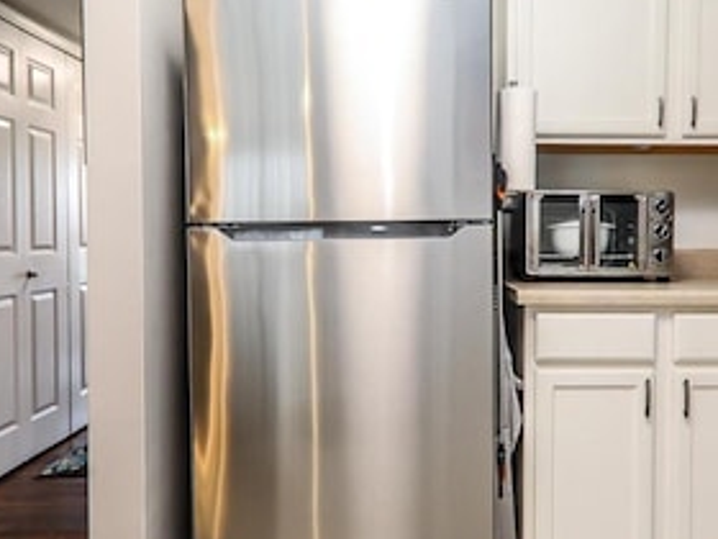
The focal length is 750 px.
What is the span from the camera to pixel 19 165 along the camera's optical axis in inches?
138

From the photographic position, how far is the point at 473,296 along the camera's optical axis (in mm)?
1812

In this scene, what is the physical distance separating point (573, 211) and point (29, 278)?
2.58m

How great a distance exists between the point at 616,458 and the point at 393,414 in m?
0.68

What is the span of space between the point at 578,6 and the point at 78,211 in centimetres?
293

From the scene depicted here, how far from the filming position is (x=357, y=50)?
177cm

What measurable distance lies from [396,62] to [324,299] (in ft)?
1.94

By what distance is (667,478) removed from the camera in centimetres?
202

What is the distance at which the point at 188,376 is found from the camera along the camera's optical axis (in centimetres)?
206

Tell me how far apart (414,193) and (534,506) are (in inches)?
37.4

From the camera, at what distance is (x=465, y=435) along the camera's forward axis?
6.03ft

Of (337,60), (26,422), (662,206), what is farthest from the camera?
(26,422)

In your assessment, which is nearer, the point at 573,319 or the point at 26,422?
the point at 573,319

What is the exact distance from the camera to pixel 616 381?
79.1 inches

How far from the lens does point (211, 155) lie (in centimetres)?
182

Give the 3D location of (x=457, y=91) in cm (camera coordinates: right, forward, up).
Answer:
(24, 177, 43)

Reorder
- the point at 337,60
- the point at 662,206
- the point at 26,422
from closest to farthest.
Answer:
the point at 337,60 < the point at 662,206 < the point at 26,422

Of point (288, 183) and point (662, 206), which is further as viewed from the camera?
point (662, 206)

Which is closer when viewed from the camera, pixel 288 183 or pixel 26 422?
pixel 288 183

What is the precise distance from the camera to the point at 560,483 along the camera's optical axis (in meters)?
2.04

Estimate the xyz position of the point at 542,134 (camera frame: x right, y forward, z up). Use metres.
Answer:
(0.59, 2.32, 0.43)

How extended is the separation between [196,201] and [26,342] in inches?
84.7

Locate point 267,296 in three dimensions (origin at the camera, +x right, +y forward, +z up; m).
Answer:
(-0.21, 1.83, -0.06)
